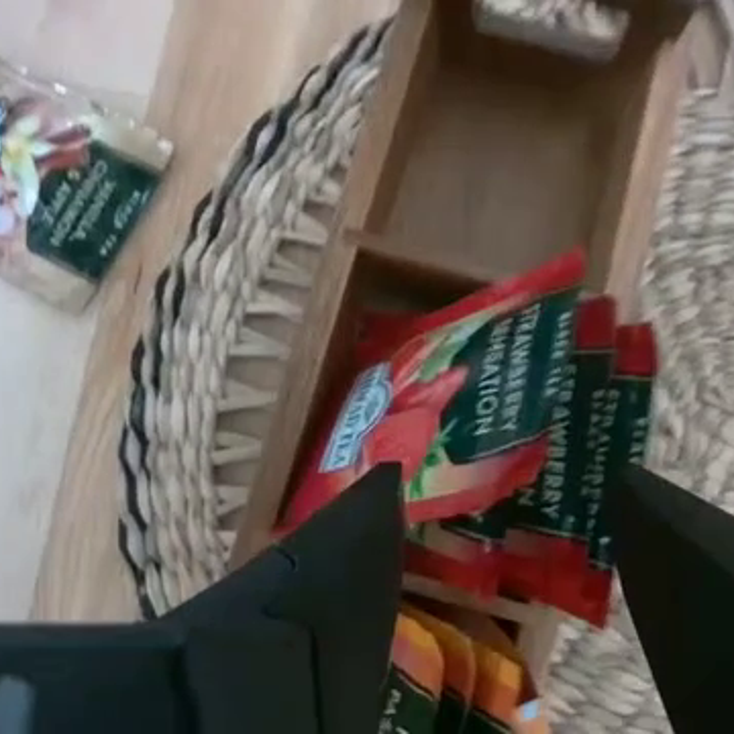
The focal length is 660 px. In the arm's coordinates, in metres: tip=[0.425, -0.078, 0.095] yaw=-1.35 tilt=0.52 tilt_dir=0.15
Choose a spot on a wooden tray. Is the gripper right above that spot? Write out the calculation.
Wooden tray: pixel (512, 149)
Going straight down, the gripper lands at: (494, 483)
Offset right in the image ≈ 0.015 m
Offset up in the image ≈ 0.106 m
Image right, in the arm's axes = (cos(yaw), sin(yaw)) = (cos(-1.35), sin(-1.35)) = (0.219, -0.976)
Image up, in the arm's axes = (-sin(yaw), cos(yaw)) = (0.976, 0.219)
Move = offset right × image right + offset up × image up = 0.015 × (0.219, -0.976) + 0.106 × (0.976, 0.219) = (0.107, 0.009) m
Target = tip + move = (0.425, -0.078) + (0.107, 0.009) = (0.532, -0.069) m
Distance to move = √(0.107² + 0.009²) = 0.107 m
Lined up (within 0.02 m)? 0.107 ≥ 0.02, so no
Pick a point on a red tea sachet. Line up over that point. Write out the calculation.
Red tea sachet: pixel (445, 410)
Going straight down, the gripper lands at: (494, 483)
Offset right in the image ≈ -0.009 m
Offset up in the image ≈ 0.015 m
Image right, in the arm's axes = (cos(yaw), sin(yaw)) = (cos(-1.35), sin(-1.35)) = (0.219, -0.976)
Image up, in the arm's axes = (-sin(yaw), cos(yaw)) = (0.976, 0.219)
Move = offset right × image right + offset up × image up = -0.009 × (0.219, -0.976) + 0.015 × (0.976, 0.219) = (0.013, 0.012) m
Target = tip + move = (0.425, -0.078) + (0.013, 0.012) = (0.438, -0.066) m
Distance to move = √(0.013² + 0.012²) = 0.018 m
Lined up before moving (within 0.02 m)? 0.018 < 0.02, so yes
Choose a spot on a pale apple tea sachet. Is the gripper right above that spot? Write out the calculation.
Pale apple tea sachet: pixel (27, 186)
Going straight down, the gripper lands at: (494, 483)
Offset right in the image ≈ -0.143 m
Offset up in the image ≈ 0.094 m
Image right, in the arm's axes = (cos(yaw), sin(yaw)) = (cos(-1.35), sin(-1.35)) = (0.219, -0.976)
Image up, in the arm's axes = (-sin(yaw), cos(yaw)) = (0.976, 0.219)
Move = offset right × image right + offset up × image up = -0.143 × (0.219, -0.976) + 0.094 × (0.976, 0.219) = (0.060, 0.160) m
Target = tip + move = (0.425, -0.078) + (0.060, 0.160) = (0.485, 0.082) m
Distance to move = √(0.060² + 0.160²) = 0.171 m
Lined up (within 0.02 m)? 0.171 ≥ 0.02, so no
